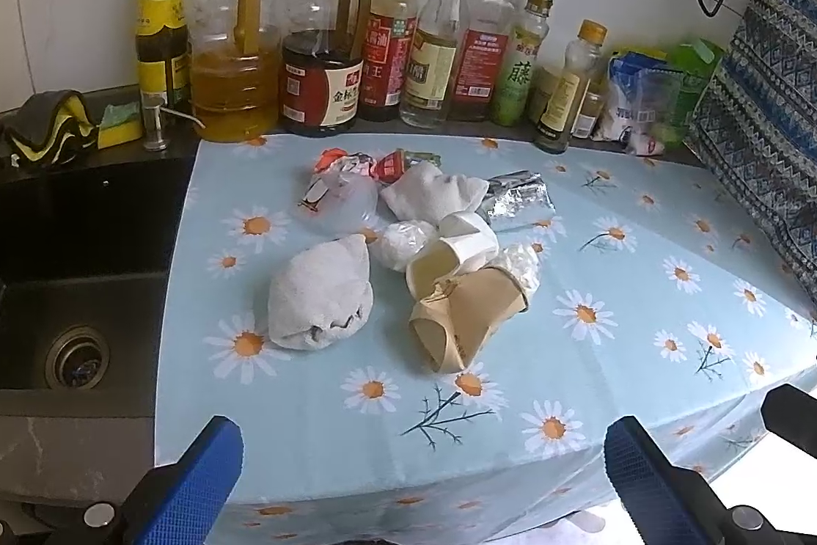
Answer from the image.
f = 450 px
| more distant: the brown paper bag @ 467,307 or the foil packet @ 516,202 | foil packet |
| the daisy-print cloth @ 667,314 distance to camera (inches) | 17.5 |
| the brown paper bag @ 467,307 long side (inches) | 3.2 |
